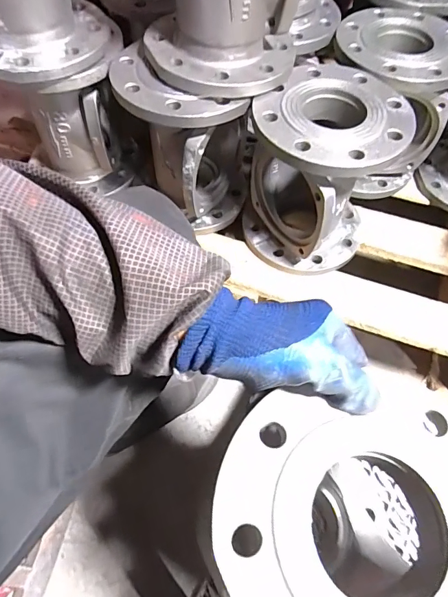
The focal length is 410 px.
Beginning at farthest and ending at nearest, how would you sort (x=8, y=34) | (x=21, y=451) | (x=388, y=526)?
1. (x=8, y=34)
2. (x=388, y=526)
3. (x=21, y=451)

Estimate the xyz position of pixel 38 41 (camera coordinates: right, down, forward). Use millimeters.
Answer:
(-225, -311, 492)

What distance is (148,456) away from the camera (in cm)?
66.7

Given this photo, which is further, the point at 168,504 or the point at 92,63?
the point at 168,504

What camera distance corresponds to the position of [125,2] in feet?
2.004

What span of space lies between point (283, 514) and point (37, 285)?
0.203 metres

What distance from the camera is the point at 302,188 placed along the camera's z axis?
26.20 inches

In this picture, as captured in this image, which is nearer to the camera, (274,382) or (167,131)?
(274,382)

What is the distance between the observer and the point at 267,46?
0.529 metres

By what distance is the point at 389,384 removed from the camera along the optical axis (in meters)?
0.289

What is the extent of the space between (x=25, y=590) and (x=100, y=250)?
0.536 metres

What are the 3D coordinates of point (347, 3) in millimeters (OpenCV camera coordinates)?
(201, -480, 660)

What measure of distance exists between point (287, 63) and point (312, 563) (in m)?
0.530

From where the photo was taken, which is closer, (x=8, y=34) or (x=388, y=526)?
(x=388, y=526)

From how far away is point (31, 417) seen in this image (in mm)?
314

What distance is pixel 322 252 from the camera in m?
0.629

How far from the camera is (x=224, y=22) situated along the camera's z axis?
458 mm

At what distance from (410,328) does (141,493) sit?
19.09 inches

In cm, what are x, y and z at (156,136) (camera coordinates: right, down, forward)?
(-9.4, -22.8, 57.0)

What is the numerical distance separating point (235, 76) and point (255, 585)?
1.654 ft

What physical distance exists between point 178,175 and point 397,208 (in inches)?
15.91

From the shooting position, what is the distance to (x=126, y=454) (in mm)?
651

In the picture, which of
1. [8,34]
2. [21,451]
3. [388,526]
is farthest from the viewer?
[8,34]
